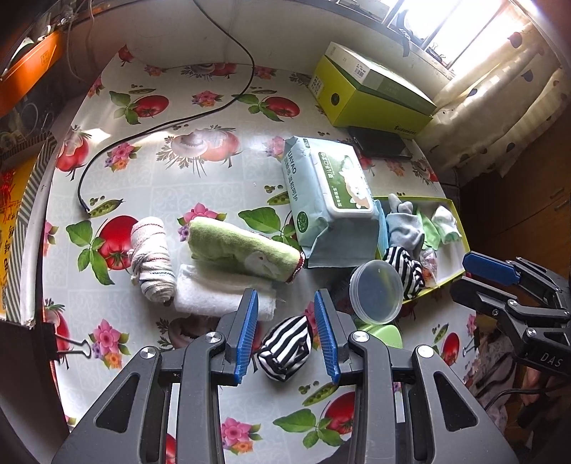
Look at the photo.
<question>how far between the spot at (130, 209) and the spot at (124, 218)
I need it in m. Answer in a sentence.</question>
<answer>The estimated distance from the spot at (124, 218) to the spot at (130, 209) is 0.014 m.</answer>
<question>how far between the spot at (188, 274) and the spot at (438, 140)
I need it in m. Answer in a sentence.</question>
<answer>The estimated distance from the spot at (438, 140) to the spot at (188, 274) is 0.654 m.</answer>
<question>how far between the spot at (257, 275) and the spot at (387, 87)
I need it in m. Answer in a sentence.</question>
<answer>The estimated distance from the spot at (387, 87) to the spot at (257, 275) is 0.385 m.</answer>
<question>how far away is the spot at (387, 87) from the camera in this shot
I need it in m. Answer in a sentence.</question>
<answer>From the viewpoint of this photo, the spot at (387, 87) is 0.296 m away.</answer>
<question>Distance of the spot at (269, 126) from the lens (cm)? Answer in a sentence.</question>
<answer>In camera coordinates, the spot at (269, 126) has a depth of 33.3 cm.</answer>
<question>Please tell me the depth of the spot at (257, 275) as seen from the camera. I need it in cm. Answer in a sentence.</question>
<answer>The z-distance from the camera to the spot at (257, 275) is 22.4 cm.</answer>
